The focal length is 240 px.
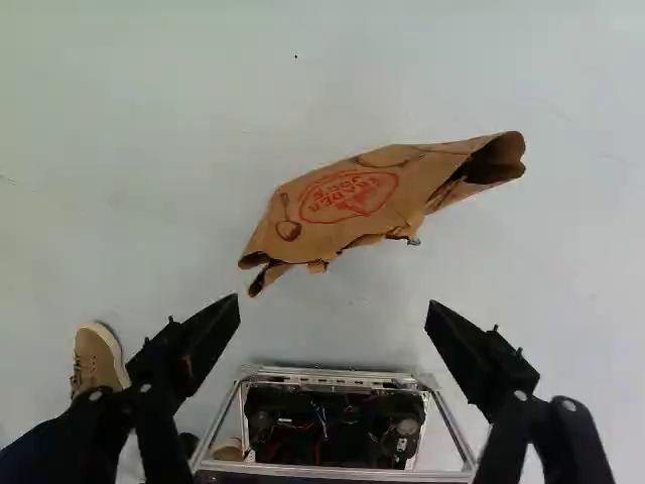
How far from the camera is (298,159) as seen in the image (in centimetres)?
59.5

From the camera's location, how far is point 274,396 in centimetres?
63.1

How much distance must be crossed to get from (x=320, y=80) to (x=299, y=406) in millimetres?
799

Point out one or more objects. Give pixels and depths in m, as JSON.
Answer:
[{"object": "bag", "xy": [347, 197], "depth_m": 0.425}]

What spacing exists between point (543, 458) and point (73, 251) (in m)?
1.009

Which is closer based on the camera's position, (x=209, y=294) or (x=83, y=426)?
(x=83, y=426)

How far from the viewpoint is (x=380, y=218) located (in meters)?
0.329

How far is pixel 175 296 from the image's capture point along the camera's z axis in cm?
69.9

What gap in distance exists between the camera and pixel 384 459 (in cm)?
62.5

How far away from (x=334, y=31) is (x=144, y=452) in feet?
2.353

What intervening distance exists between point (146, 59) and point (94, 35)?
141mm

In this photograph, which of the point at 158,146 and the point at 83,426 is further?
the point at 158,146

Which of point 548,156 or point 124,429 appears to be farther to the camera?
point 548,156

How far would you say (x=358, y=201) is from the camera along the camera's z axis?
1.308 feet

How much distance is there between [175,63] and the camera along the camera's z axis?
1.791 ft

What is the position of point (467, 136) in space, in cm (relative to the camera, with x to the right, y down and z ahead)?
(32.7, -28.0, 57.5)

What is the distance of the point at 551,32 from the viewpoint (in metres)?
0.515

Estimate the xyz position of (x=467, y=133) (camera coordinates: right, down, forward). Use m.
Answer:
(0.327, -0.286, 0.573)
